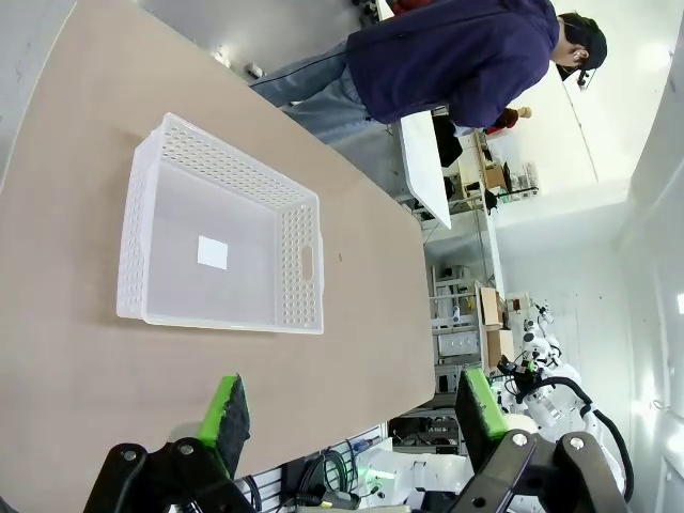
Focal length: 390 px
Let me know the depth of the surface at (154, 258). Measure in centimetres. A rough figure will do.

Estimated at 40 centimetres.

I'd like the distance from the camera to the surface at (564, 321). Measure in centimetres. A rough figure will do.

Close to 435 centimetres.

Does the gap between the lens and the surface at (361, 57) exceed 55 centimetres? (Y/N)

Y.

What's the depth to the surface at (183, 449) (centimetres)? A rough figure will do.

I'd estimate 10 centimetres.

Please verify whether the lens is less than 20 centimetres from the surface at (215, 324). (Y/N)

N.

